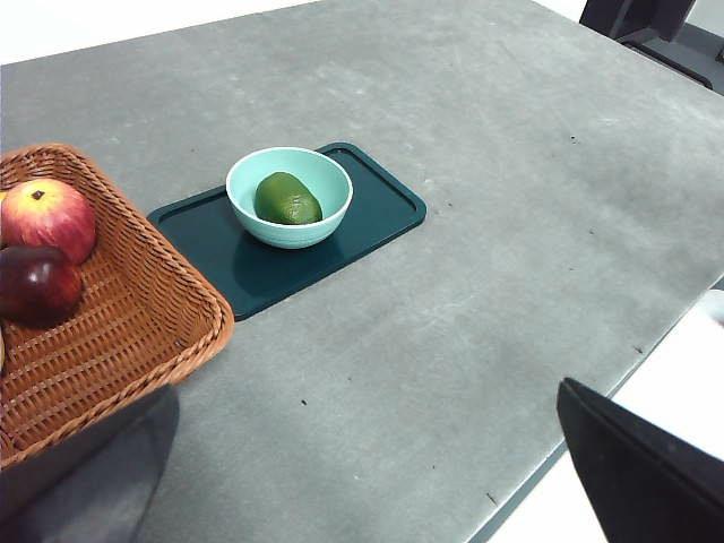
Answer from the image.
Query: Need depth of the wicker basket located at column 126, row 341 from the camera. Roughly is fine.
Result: 42cm
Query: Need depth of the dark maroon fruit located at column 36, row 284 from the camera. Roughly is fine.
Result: 38cm
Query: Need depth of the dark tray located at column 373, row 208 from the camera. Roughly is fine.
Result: 58cm
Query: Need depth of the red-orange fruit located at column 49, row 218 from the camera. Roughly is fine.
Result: 41cm
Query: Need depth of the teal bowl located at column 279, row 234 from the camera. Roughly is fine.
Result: 48cm
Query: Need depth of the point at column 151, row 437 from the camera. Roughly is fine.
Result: 11cm
